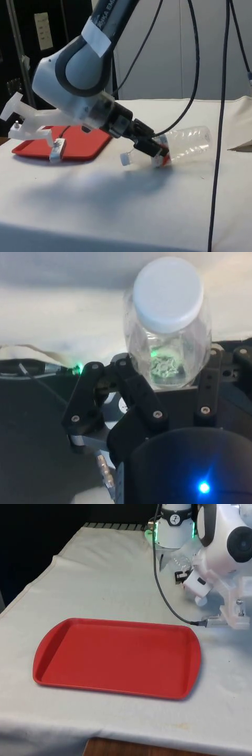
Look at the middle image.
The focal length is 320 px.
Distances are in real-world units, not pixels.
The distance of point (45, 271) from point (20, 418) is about 28.2in.
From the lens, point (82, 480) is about 35.0in away.
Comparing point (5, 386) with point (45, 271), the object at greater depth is point (5, 386).
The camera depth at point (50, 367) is 29.3in.
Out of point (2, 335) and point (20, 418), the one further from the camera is point (20, 418).
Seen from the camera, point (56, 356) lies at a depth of 23.9in.
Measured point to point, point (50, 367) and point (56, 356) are 5.7in apart.
